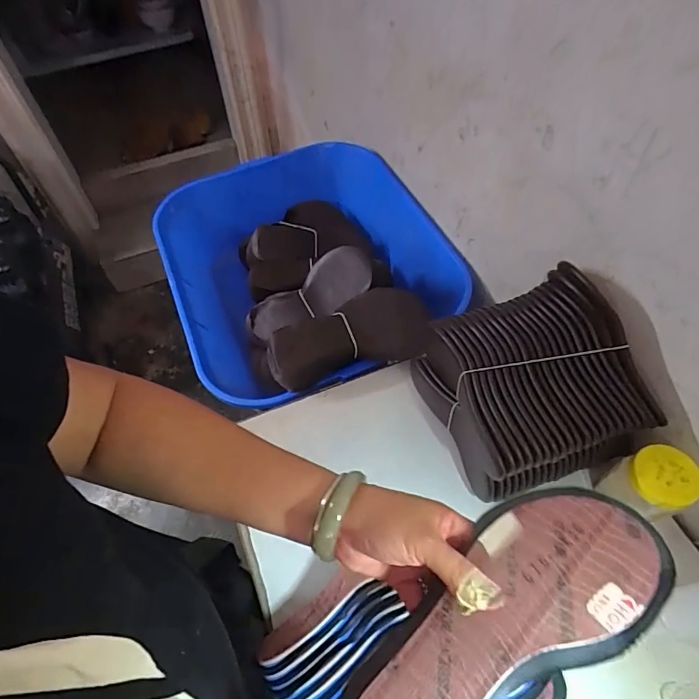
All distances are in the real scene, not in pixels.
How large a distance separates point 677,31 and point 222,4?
5.020ft

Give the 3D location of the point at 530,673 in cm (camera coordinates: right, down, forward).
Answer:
(11.2, 20.1, 27.4)

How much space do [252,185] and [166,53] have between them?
170.5cm

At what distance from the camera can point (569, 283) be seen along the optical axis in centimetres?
59.1

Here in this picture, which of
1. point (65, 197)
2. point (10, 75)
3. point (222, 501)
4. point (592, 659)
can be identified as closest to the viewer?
point (592, 659)

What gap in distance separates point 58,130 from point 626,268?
225.1cm

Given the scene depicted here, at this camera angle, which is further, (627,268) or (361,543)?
(627,268)

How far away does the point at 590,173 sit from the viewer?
22.08 inches

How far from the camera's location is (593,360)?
21.66 inches

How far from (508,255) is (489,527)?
545 millimetres

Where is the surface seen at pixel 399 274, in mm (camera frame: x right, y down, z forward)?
(108, -163, 1020)

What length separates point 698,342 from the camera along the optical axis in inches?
19.44

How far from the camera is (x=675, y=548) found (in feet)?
1.95

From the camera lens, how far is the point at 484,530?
0.32 meters

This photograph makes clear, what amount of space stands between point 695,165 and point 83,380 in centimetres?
57.7

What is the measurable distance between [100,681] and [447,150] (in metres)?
0.84

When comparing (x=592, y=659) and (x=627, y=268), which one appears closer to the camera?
(x=592, y=659)

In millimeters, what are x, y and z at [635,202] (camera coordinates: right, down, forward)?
(312, -159, 519)

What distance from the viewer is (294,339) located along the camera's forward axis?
27.50 inches

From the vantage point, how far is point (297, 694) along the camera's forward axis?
0.44m

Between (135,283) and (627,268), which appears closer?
(627,268)

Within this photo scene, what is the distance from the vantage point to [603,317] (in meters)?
0.55

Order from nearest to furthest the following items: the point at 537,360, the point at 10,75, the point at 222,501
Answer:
1. the point at 222,501
2. the point at 537,360
3. the point at 10,75
